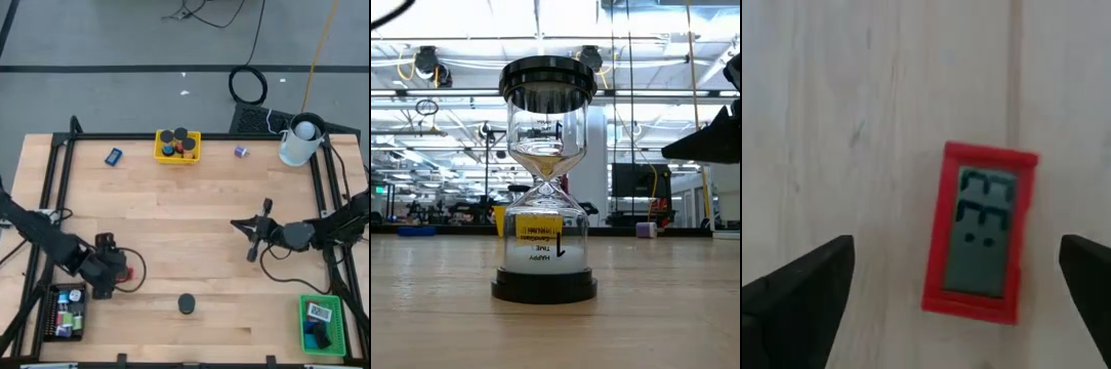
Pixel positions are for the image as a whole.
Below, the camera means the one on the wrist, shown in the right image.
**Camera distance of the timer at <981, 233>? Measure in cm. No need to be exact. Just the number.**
12

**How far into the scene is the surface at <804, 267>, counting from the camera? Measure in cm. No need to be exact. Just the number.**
8

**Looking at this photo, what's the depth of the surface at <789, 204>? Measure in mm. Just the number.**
137

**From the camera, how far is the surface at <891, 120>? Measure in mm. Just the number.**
137

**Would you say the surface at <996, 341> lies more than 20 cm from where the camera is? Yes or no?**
no

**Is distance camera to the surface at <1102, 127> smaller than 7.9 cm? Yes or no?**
no

